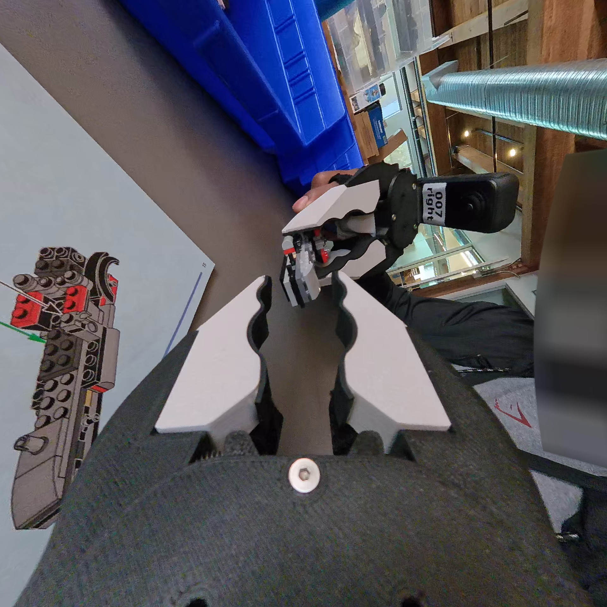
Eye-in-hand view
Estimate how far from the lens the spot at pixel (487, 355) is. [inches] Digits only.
15.4
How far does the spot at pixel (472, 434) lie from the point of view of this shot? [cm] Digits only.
6.1
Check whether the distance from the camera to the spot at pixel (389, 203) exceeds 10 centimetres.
Yes
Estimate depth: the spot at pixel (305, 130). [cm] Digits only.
28.3
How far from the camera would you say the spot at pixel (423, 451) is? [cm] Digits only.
5.8
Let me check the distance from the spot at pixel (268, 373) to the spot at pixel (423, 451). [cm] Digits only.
14.5
